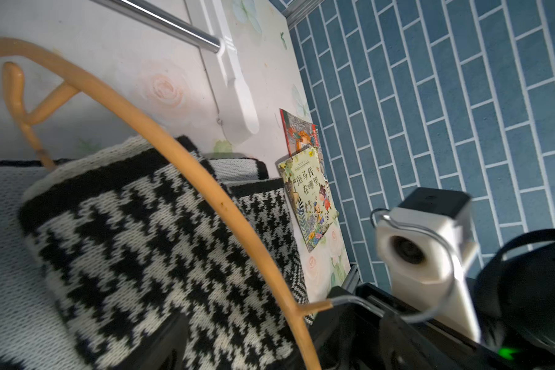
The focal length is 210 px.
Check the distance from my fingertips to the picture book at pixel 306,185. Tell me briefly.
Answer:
The distance separating the picture book at pixel 306,185 from the fingertips is 380 millimeters.
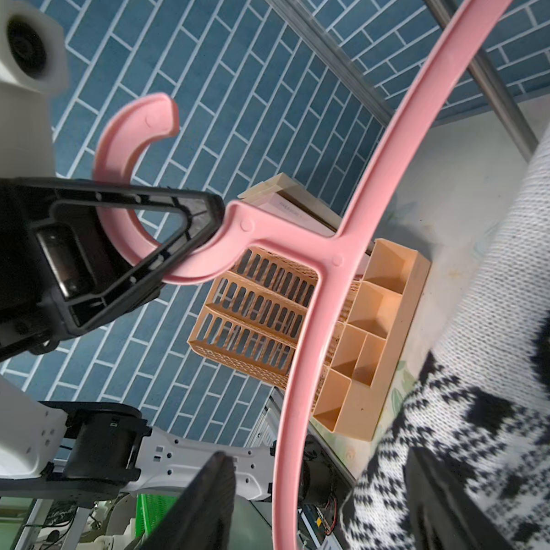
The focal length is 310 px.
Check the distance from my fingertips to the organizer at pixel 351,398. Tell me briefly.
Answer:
The distance separating the organizer at pixel 351,398 from the fingertips is 426 millimeters.
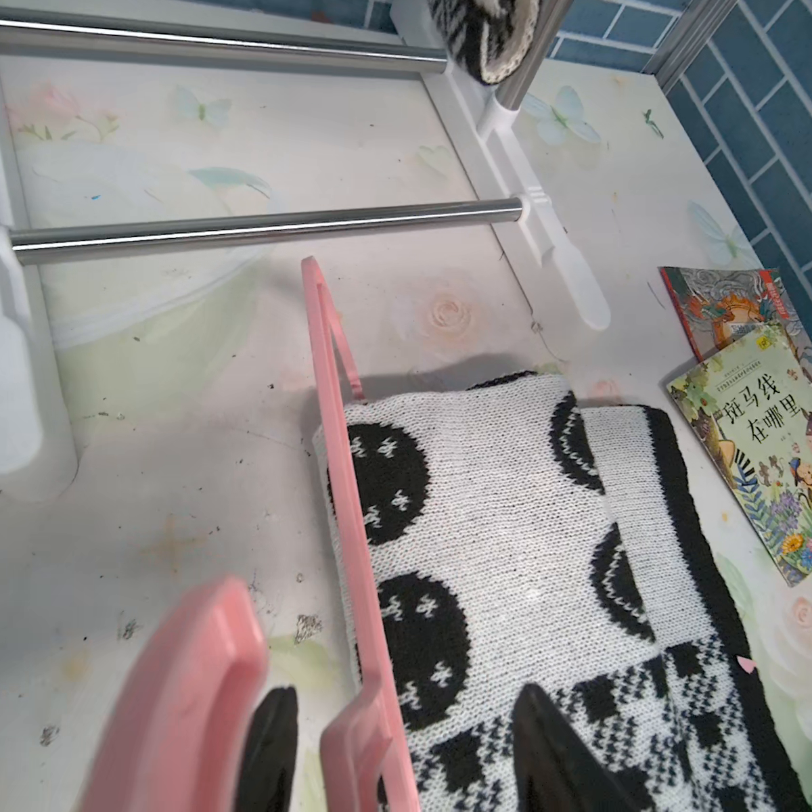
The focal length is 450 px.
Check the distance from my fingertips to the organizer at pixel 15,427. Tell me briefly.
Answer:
The distance separating the organizer at pixel 15,427 from the fingertips is 206 millimeters.
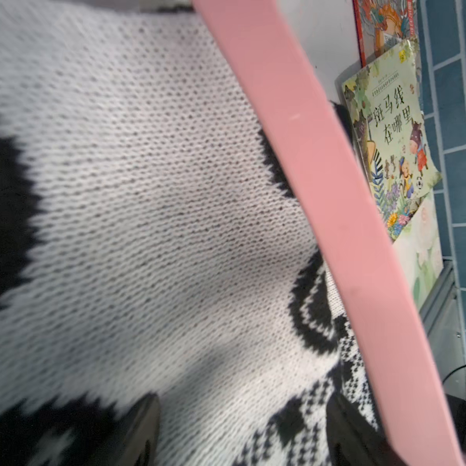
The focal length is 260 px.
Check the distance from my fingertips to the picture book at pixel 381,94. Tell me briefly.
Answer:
The distance separating the picture book at pixel 381,94 from the fingertips is 332 millimeters.
